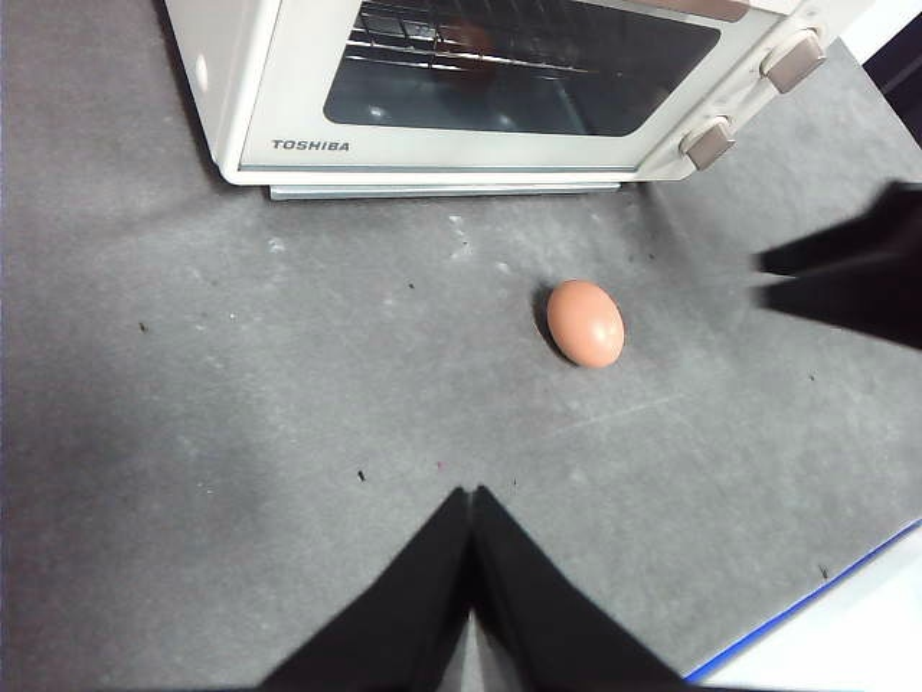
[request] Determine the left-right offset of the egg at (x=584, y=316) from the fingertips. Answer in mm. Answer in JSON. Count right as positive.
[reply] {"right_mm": 69}
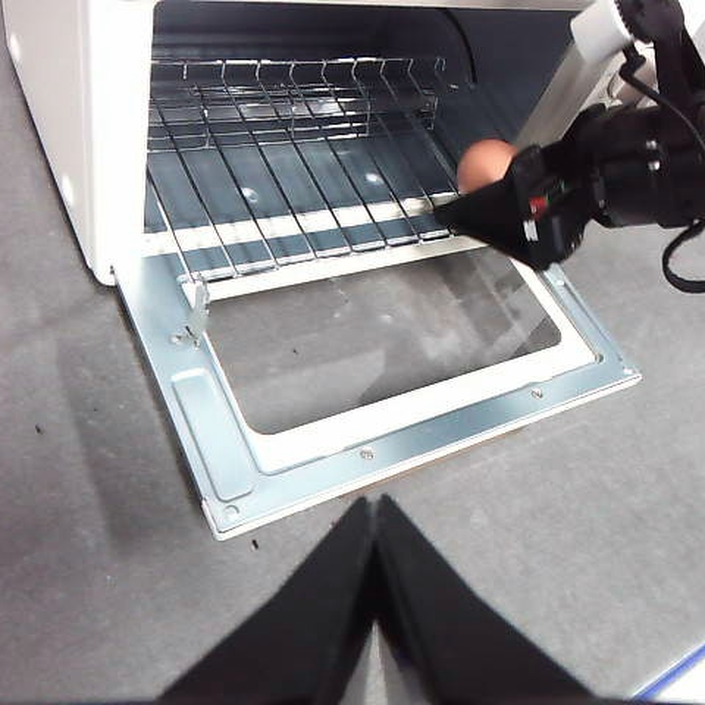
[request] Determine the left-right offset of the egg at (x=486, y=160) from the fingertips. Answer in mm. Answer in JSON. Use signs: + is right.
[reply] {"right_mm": 70}
